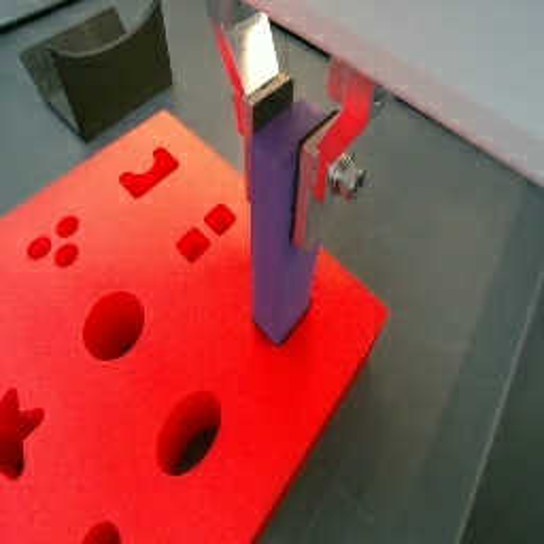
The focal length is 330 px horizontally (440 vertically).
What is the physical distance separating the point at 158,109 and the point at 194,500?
0.32m

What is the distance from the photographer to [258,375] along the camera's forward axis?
18.5cm

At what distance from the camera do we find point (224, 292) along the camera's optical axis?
8.23 inches

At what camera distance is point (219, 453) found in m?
0.17

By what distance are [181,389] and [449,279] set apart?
230 mm

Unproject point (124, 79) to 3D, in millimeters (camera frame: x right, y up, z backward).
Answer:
(-149, 154, -348)

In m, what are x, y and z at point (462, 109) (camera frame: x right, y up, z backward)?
(0.041, 0.026, -0.068)

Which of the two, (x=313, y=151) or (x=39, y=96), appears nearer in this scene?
(x=313, y=151)

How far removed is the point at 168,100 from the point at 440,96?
36.8 cm

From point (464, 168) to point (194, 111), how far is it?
0.969ft

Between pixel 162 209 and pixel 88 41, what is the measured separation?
269mm

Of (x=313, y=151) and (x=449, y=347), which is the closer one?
(x=313, y=151)

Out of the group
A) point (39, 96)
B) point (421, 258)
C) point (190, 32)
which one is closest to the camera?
point (421, 258)

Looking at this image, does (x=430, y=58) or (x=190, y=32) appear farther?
(x=190, y=32)

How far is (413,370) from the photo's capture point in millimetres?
243

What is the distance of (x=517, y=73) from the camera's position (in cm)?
6.1

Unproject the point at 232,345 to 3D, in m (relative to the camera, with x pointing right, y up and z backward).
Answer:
(-0.019, -0.031, -0.193)

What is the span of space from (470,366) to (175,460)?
21.5cm

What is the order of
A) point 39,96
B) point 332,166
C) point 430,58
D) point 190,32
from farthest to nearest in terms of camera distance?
point 190,32
point 39,96
point 332,166
point 430,58

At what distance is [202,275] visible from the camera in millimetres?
214

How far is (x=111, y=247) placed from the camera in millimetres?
222

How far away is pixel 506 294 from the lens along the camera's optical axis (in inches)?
10.86

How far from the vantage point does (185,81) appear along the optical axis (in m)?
0.40
